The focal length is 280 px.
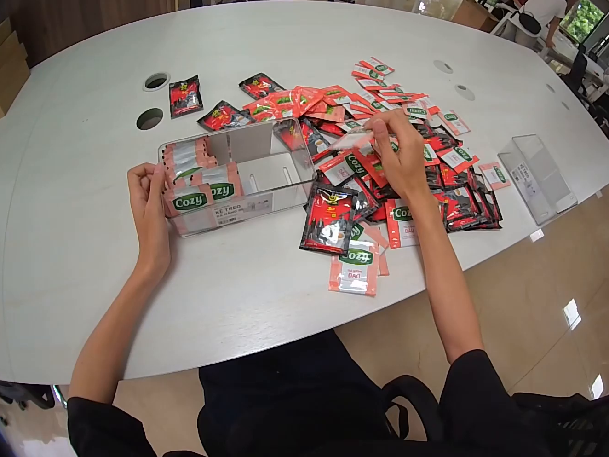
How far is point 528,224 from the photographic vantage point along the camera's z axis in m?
0.461

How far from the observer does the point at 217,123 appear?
1.491ft

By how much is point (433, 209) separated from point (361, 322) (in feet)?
2.575

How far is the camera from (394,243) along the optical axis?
416mm

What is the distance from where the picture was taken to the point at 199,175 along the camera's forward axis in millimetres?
342

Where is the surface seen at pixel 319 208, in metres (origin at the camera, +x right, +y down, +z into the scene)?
(0.022, -0.029, 0.409)

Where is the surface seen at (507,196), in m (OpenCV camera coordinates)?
(0.424, -0.065, 0.483)

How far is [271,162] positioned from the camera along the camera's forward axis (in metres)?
0.447

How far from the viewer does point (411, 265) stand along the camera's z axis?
1.315ft

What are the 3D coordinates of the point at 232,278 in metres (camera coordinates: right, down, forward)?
(-0.098, 0.065, 0.366)

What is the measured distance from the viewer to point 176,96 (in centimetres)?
47.9

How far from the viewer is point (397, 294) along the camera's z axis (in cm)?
38.1

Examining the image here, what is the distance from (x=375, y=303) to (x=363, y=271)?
4.8 cm

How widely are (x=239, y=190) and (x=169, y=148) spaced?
11.9cm

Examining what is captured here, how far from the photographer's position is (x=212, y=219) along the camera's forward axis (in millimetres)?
364

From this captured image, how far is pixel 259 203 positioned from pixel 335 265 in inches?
5.21
